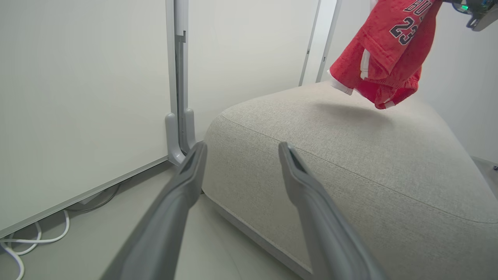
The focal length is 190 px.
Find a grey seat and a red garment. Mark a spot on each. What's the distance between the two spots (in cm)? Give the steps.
Grey seat: pixel (386, 158), depth ≈ 29.7 cm
Red garment: pixel (398, 47), depth ≈ 30.0 cm
Difference in the image plane ≈ 18.3 cm
Depth difference = 30.0 - 29.7 = 0.3 cm
Distance = sqrt(difference in the image plane^2 + depth difference^2) = sqrt(18.3^2 + 0.3^2) = 18.3 cm
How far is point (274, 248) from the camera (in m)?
0.412
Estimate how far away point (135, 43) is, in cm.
48.4
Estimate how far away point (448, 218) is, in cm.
22.8
